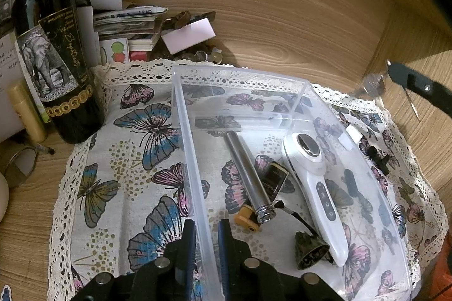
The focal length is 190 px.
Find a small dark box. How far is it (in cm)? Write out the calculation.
Position in the image: (277, 176)
Endpoints: (261, 175), (282, 187)
Span in pixels = √((282 − 261)² + (187 − 175)²) = 24 px
Actual span ≈ 2.3 cm
Distance from the camera = focal length × actual span / span in pixels = 190 × 2.3 / 24 = 18.2 cm
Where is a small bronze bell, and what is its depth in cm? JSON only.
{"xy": [310, 251], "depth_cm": 13.9}
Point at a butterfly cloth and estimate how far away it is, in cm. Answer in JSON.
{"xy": [132, 175], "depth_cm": 18.0}
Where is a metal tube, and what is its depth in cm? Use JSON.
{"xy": [247, 175], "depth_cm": 17.4}
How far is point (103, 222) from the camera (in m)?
0.150
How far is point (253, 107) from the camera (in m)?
0.219
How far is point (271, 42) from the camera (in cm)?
29.9
